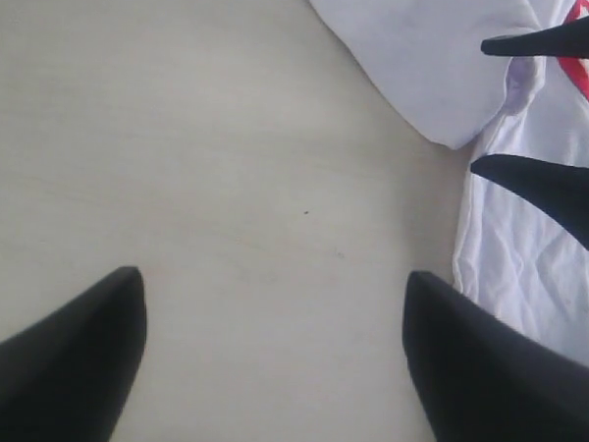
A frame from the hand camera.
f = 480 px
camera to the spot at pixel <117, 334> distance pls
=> I'd estimate 10.1 centimeters.
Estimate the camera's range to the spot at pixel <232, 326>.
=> Depth: 20.4 centimeters.
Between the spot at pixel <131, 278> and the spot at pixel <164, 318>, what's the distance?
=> 9.3 centimeters
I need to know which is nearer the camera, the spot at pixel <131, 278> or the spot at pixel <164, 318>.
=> The spot at pixel <131, 278> is the nearer one.
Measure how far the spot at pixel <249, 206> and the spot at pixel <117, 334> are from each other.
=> Roughly 12.1 centimeters in a straight line.
